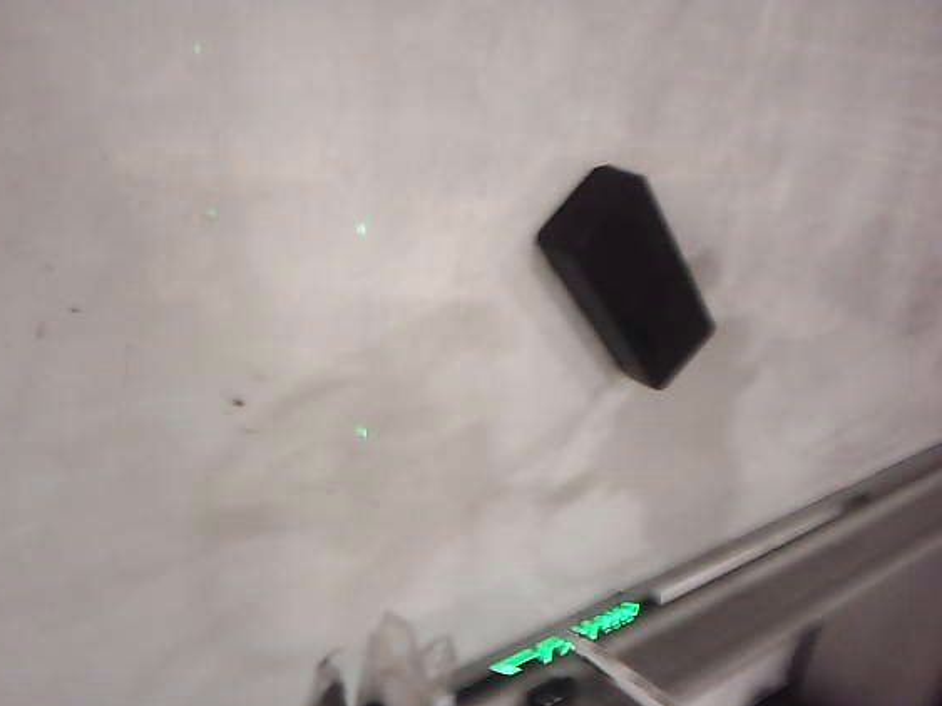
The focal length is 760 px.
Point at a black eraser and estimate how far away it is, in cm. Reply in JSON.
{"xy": [609, 243], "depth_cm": 36.2}
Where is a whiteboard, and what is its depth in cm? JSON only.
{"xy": [196, 241], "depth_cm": 27.9}
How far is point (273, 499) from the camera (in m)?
0.35
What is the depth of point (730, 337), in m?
0.49
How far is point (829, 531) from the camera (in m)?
0.68
